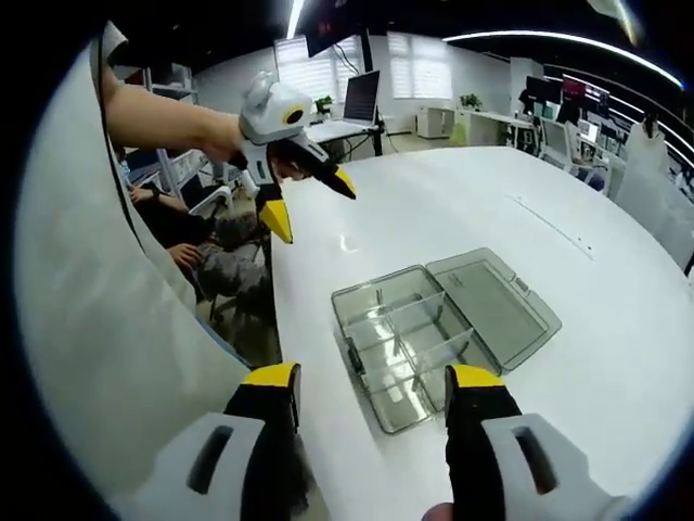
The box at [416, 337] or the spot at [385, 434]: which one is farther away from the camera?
Looking at the box at [416, 337] and the spot at [385, 434], the one further back is the box at [416, 337].
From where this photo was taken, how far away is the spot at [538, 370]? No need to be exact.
From the viewpoint of this photo, the spot at [538, 370] is 0.19 meters away.
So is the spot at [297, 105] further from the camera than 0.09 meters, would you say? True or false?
True
